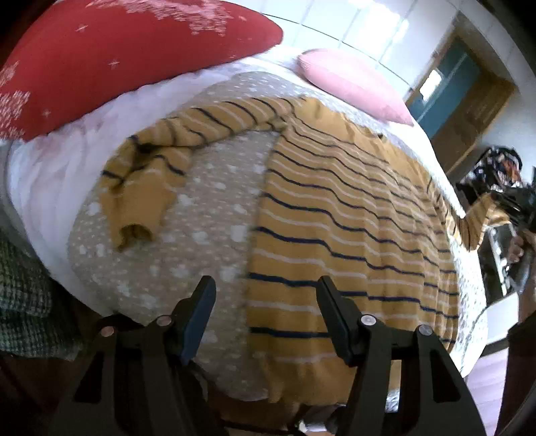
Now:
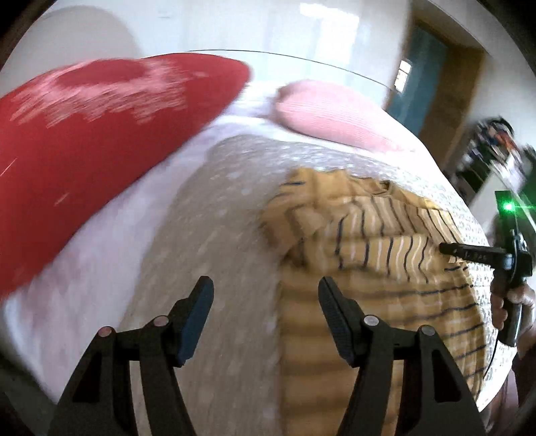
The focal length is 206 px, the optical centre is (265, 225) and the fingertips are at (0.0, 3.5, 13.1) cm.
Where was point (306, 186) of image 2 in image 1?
[311, 110]
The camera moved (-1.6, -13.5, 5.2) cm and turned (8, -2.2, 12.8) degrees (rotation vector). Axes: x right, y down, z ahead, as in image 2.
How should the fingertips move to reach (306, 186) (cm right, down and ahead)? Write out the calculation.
Same point in image 1: (311, 110)
Lens distortion: too large to triangulate
Depth by eye ≈ 33.5 cm
Right of the camera = (x - centre x) × depth / focal length = (306 - 265) × 33.5 / 206 = 6.7 cm
Down from the camera = (y - centre y) × depth / focal length = (186 - 225) × 33.5 / 206 = -6.3 cm
Offset = (right, down, depth) - fingertips = (6.7, -6.3, 33.5) - (0.0, 3.5, 13.1) = (6.7, -9.8, 20.4) cm
Between the fingers? no
